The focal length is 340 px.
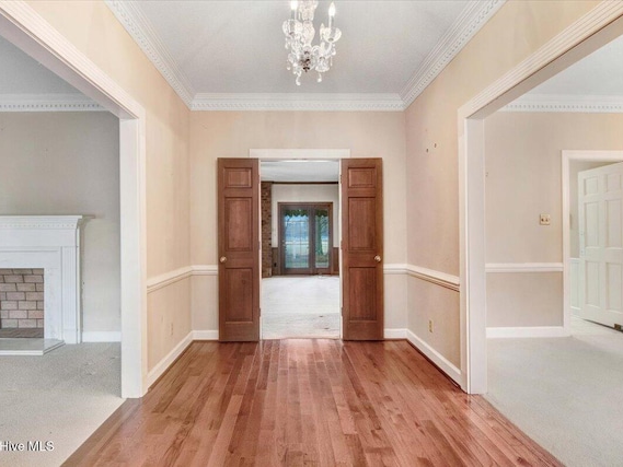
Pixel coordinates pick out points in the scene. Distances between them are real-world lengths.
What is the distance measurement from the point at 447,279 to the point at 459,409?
105 cm

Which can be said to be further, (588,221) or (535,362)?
(588,221)

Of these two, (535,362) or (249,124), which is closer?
(535,362)

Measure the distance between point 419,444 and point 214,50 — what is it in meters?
3.43

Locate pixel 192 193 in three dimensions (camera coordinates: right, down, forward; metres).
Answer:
(-1.43, -0.48, 4.08)

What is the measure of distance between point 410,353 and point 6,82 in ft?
16.8

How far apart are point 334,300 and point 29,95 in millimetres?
5452

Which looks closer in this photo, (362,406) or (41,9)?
(41,9)

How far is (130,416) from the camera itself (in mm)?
2376

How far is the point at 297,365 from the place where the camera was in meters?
3.30

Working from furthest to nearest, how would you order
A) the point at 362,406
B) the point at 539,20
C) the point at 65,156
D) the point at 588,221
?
the point at 588,221, the point at 65,156, the point at 362,406, the point at 539,20

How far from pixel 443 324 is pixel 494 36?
2.32 metres

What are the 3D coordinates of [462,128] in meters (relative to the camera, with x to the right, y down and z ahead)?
(1.21, -0.85, 2.80)

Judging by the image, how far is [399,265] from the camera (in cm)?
417

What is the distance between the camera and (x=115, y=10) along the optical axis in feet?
7.54

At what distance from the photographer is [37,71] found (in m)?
3.35

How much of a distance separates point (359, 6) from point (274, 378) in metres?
3.03

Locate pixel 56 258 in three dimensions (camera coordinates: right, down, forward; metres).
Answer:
(-2.94, 0.29, 3.90)

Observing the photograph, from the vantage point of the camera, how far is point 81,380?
9.62 feet

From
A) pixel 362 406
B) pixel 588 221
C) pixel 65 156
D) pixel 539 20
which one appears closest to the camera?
pixel 539 20

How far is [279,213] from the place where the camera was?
1058 cm

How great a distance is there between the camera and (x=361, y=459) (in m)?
1.92

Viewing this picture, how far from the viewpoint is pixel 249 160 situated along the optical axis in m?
4.06
